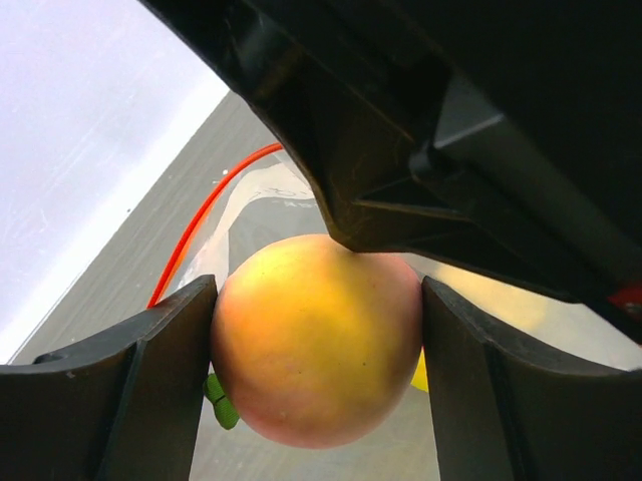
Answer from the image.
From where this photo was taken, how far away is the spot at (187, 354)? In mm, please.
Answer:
I'd estimate 111mm.
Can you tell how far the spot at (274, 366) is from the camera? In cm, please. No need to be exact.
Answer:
It's 11cm away.
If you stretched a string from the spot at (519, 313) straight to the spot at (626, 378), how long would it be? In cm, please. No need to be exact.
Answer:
My estimate is 29cm.
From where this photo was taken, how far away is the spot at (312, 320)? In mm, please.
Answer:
That's 113mm.
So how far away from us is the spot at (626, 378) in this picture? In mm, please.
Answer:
46mm, roughly.
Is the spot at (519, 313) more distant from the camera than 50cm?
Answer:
No.
